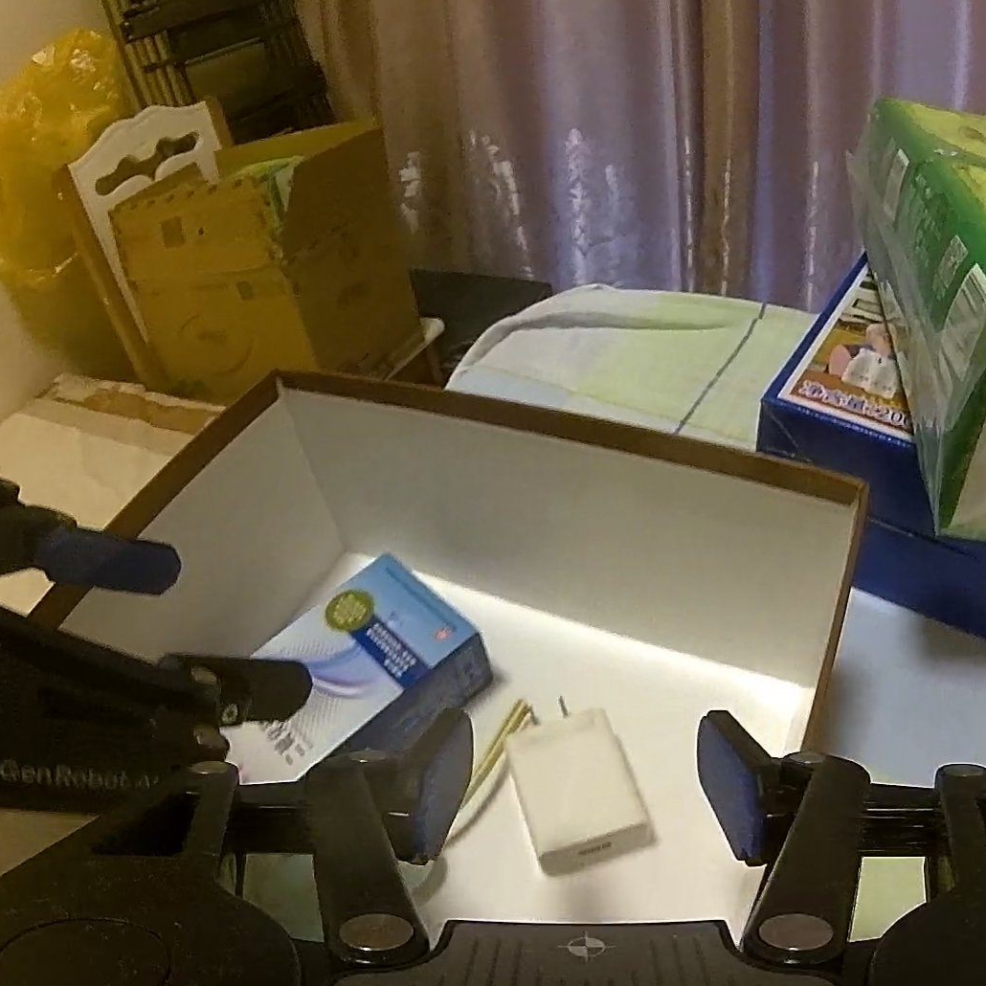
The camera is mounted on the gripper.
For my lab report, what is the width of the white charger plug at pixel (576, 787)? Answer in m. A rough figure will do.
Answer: about 0.04 m
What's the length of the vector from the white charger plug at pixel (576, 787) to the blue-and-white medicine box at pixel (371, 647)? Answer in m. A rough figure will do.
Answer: about 0.10 m
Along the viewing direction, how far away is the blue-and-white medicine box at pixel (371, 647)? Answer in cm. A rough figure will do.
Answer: about 28 cm
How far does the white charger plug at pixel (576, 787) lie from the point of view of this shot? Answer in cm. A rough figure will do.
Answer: about 25 cm
